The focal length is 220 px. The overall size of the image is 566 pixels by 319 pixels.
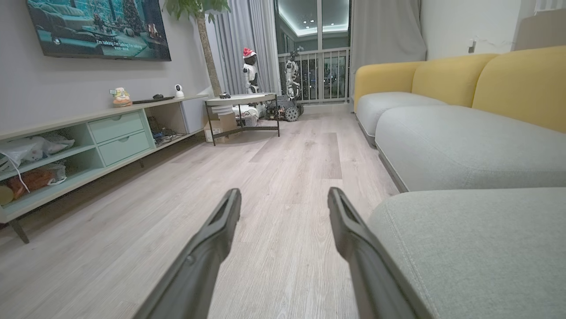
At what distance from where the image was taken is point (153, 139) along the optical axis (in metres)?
1.784

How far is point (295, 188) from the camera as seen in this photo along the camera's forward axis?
1.305 metres

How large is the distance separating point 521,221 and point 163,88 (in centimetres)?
272.5

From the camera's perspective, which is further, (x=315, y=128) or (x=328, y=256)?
(x=315, y=128)

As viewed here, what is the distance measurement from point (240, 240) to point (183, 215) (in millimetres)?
406

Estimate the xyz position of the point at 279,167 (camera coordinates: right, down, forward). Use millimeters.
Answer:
(-16, 59, 1627)

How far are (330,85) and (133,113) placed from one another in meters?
3.075

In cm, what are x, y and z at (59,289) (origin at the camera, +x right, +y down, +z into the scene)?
(-79.6, 46.3, 75.7)

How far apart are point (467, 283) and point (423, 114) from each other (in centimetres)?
116.2

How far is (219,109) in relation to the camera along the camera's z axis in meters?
2.416

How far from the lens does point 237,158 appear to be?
189.0 cm

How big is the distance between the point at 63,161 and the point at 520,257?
83.81 inches

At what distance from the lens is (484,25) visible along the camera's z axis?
1.764m

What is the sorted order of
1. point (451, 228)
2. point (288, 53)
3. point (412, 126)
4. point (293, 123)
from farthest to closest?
point (288, 53)
point (293, 123)
point (412, 126)
point (451, 228)

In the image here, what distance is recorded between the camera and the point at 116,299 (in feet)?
2.308

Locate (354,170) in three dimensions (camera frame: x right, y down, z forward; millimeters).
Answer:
(480, 70, 1462)

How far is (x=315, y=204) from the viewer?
1124 mm

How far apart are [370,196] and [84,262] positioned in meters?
1.310

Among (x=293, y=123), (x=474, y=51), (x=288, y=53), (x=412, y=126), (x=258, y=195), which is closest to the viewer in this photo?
(x=412, y=126)

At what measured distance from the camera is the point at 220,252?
0.094m

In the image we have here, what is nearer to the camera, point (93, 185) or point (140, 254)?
point (140, 254)

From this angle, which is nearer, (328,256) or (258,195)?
(328,256)

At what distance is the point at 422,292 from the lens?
27.7cm
